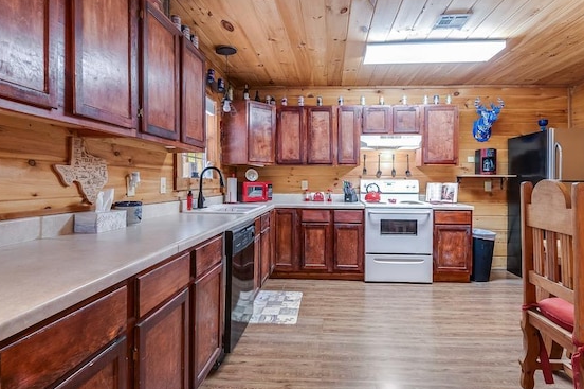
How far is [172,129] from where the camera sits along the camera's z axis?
2.01m

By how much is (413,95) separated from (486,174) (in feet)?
4.55

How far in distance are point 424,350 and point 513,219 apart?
270cm

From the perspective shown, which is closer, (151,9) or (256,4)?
(151,9)

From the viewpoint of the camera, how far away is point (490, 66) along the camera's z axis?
11.2 feet

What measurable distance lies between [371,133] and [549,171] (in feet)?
6.42

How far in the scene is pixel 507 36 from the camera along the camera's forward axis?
2.73 meters

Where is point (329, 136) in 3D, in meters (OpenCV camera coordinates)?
(0.48, -0.75, 4.03)

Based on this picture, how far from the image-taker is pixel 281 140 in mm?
4095

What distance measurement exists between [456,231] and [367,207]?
1.07 meters

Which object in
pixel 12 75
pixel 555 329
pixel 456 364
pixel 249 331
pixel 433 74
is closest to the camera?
pixel 12 75

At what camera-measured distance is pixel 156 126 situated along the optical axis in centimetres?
181

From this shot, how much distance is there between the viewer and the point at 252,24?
2.62 metres

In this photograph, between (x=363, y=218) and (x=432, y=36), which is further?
(x=363, y=218)

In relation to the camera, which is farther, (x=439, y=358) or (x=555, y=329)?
(x=439, y=358)

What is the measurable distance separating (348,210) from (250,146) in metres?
1.40

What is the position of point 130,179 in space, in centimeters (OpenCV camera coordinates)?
(-105, -10, 213)

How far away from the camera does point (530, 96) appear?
13.3 feet

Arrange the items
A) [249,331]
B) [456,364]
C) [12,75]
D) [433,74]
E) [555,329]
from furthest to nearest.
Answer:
[433,74] → [249,331] → [456,364] → [555,329] → [12,75]

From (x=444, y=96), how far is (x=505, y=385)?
347cm

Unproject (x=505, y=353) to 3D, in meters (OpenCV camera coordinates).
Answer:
(1.45, 1.08, 2.12)

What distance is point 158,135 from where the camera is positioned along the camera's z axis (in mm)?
1833

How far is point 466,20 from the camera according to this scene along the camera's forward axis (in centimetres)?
247
